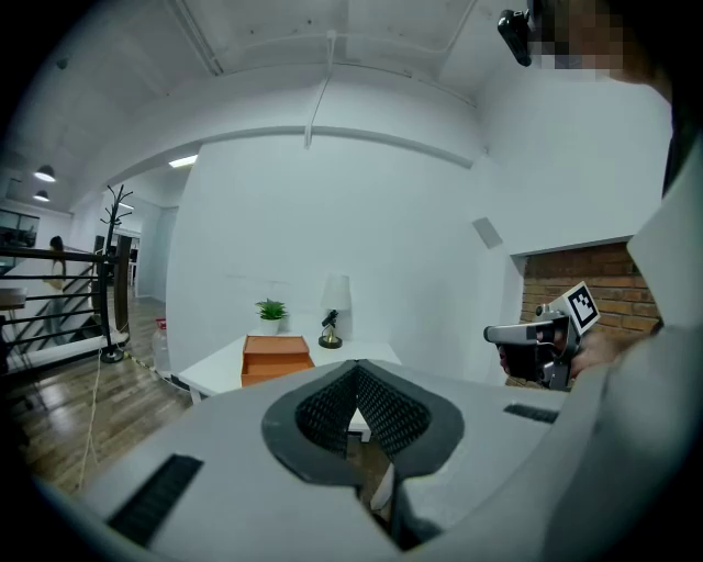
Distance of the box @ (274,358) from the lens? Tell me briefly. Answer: 55.8 cm from the camera.
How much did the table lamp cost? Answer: I can't tell what the lamp cost just from looking at it.
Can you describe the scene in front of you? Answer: I see a white-walled room with a white table holding a small potted plant, a lamp with a white shade and an orange-brown box-like organizer. On the right, someone is holding a device with a black-and-white square marker on it, near a brick-patterned section of wall. On the left, there is a wooden floor, a black coat stand and a dark railing, with another person in the background.
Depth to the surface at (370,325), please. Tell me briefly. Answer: Somewhere near 98.3 cm.
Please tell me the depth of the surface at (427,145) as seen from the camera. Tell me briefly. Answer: Roughly 95.2 cm from the viewpoint.
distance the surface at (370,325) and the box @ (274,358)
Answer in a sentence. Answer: They're about 59.0 cm apart.
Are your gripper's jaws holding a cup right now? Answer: No, there is no cup between my gripper's jaws.
